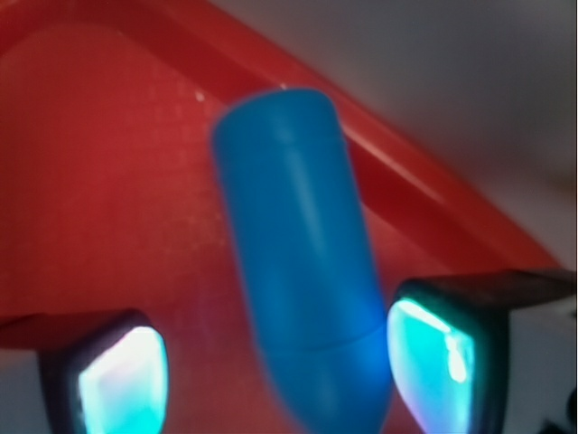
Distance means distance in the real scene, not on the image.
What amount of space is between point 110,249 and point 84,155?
0.113 feet

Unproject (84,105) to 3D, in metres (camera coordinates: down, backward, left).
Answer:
(-0.042, -0.102, 0.068)

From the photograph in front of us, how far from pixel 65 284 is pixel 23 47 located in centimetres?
9.2

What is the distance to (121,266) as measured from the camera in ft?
0.325

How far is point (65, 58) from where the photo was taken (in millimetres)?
103

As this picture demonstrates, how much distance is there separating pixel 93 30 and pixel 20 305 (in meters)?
0.103

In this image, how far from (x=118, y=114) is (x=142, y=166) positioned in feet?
0.070

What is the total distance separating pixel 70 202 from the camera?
9.9 cm

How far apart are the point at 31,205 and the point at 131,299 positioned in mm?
49

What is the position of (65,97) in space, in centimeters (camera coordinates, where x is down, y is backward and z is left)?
(-4.5, -10.2, 7.6)

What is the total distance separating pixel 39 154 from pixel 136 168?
36 millimetres

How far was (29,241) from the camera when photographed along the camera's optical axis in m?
0.097

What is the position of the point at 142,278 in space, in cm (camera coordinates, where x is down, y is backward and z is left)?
(1.9, -9.9, 4.5)

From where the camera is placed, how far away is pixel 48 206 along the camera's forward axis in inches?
3.88

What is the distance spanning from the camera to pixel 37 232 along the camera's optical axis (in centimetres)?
9.8

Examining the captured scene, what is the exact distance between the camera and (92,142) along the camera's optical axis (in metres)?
0.101

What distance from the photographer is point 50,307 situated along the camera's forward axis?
0.096 metres

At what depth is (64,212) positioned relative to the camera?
0.324ft
